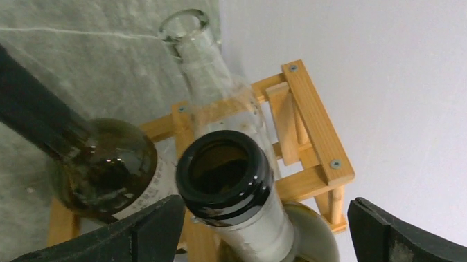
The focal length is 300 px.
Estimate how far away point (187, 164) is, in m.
0.090
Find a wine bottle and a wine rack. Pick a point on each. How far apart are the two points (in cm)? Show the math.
Wine bottle: pixel (223, 107), depth ≈ 20.4 cm
Wine rack: pixel (303, 148), depth ≈ 36.0 cm
Gap in the image plane ≈ 7.0 cm
Depth gap = 36.0 − 20.4 = 15.6 cm
Straight-line distance = √(gap in the image plane² + depth gap²) = √(7.0² + 15.6²) = 17.1 cm
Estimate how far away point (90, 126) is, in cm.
19.0
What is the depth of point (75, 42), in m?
0.245
